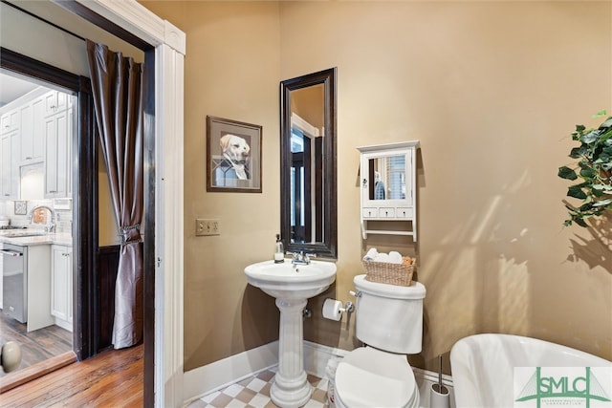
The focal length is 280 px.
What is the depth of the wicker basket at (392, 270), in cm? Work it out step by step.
Edge pixels: (365, 273), (414, 272)
Actual size ≈ 29.5 cm
Size in the image = sqrt((414 - 365)^2 + (273 - 272)^2) = 49 px
Distance = focal length * actual size / size in the image = 280 * 29.5 / 49 = 168.6 cm
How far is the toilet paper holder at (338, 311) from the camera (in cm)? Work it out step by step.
Edge pixels: (321, 309), (353, 309)
Actual size ≈ 21.9 cm
Size in the image = 353 - 321 = 32 px
Distance = focal length * actual size / size in the image = 280 * 21.9 / 32 = 191.6 cm
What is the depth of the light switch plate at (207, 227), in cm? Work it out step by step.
Edge pixels: (195, 227), (219, 227)
Actual size ≈ 16.1 cm
Size in the image = 219 - 195 = 24 px
Distance = focal length * actual size / size in the image = 280 * 16.1 / 24 = 187.8 cm
